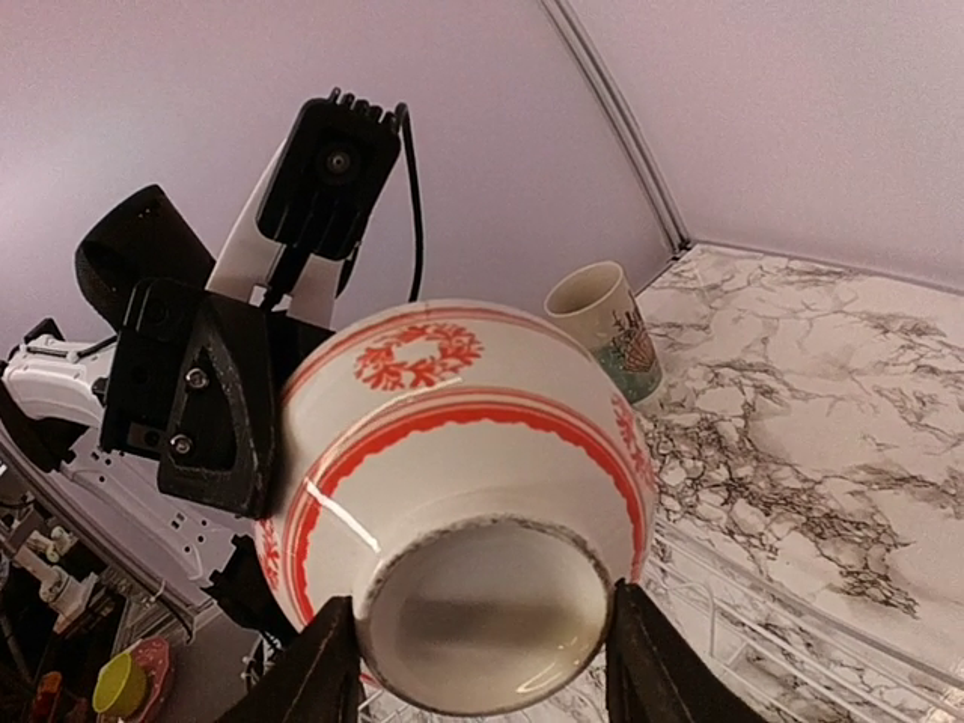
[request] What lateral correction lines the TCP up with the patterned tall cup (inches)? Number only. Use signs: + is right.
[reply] +5.5
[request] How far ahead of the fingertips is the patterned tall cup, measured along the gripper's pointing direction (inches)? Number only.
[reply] 15.9
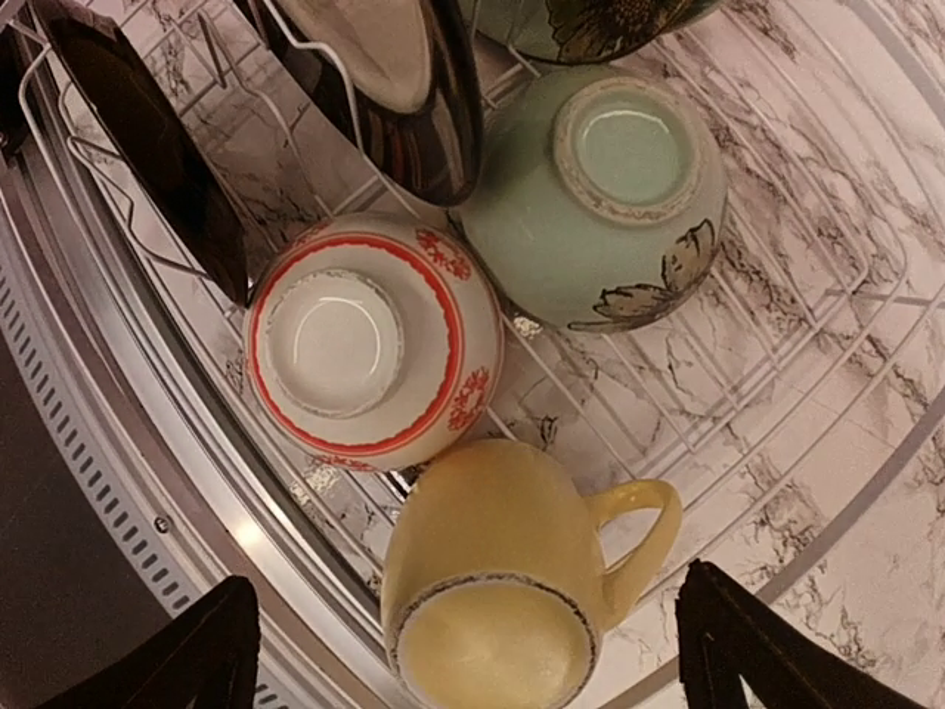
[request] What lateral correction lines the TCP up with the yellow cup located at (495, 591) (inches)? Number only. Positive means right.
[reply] +0.3
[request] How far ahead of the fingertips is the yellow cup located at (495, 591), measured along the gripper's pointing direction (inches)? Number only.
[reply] 0.6
